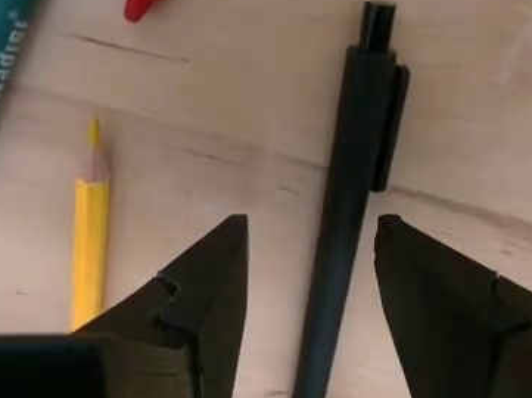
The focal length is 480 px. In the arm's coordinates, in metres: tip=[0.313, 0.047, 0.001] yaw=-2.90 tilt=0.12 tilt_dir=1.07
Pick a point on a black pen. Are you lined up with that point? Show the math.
Black pen: pixel (350, 149)
Spot straight below the gripper: (317, 220)
Gap right in the picture ≈ 0.006 m
Gap up in the picture ≈ 0.019 m
Picture right, in the arm's axes = (cos(yaw), sin(yaw)) = (cos(-2.90), sin(-2.90)) = (-0.971, -0.239)
Picture up, in the arm's axes = (-sin(yaw), cos(yaw)) = (0.239, -0.971)
Move = gap right × picture right + gap up × picture up = 0.006 × (-0.971, -0.239) + 0.019 × (0.239, -0.971) = (-0.001, -0.020) m
Target = tip + move = (0.313, 0.047) + (-0.001, -0.020) = (0.312, 0.027) m
Distance to move = √((-0.001)² + (-0.020)²) = 0.02002 m
Lined up (within 0.02 m)? 0.02002 ≥ 0.02, so no
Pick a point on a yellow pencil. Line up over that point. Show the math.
Yellow pencil: pixel (89, 230)
Spot straight below the gripper: (317, 220)
Gap right in the picture ≈ -0.054 m
Gap up in the picture ≈ -0.003 m
Picture right, in the arm's axes = (cos(yaw), sin(yaw)) = (cos(-2.90), sin(-2.90)) = (-0.971, -0.239)
Picture up, in the arm's axes = (-sin(yaw), cos(yaw)) = (0.239, -0.971)
Move = gap right × picture right + gap up × picture up = -0.054 × (-0.971, -0.239) + (-0.003) × (0.239, -0.971) = (0.052, 0.016) m
Target = tip + move = (0.313, 0.047) + (0.052, 0.016) = (0.365, 0.063) m
Distance to move = √(0.052² + 0.016²) = 0.054 m
Lined up before the move (within 0.02 m)? 0.054 ≥ 0.02, so no
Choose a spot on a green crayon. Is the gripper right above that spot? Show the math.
Green crayon: pixel (3, 39)
Spot straight below the gripper: (317, 220)
Gap right in the picture ≈ -0.066 m
Gap up in the picture ≈ 0.043 m
Picture right, in the arm's axes = (cos(yaw), sin(yaw)) = (cos(-2.90), sin(-2.90)) = (-0.971, -0.239)
Picture up, in the arm's axes = (-sin(yaw), cos(yaw)) = (0.239, -0.971)
Move = gap right × picture right + gap up × picture up = -0.066 × (-0.971, -0.239) + 0.043 × (0.239, -0.971) = (0.074, -0.026) m
Target = tip + move = (0.313, 0.047) + (0.074, -0.026) = (0.387, 0.021) m
Distance to move = √(0.074² + (-0.026)²) = 0.078 m
Lined up (within 0.02 m)? 0.078 ≥ 0.02, so no
